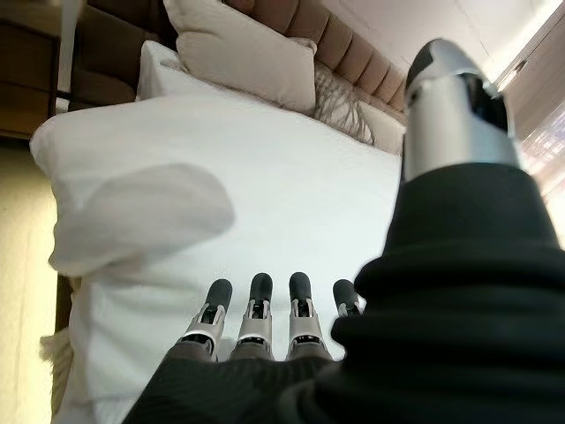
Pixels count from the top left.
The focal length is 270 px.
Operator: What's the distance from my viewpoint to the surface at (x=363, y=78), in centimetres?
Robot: 151.7
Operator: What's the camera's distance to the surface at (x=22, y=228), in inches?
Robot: 23.5
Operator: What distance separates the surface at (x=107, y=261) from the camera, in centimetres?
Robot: 26.7
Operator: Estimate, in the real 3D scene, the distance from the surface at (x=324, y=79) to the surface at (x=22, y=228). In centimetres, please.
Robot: 116.7
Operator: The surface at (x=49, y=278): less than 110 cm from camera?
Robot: Yes
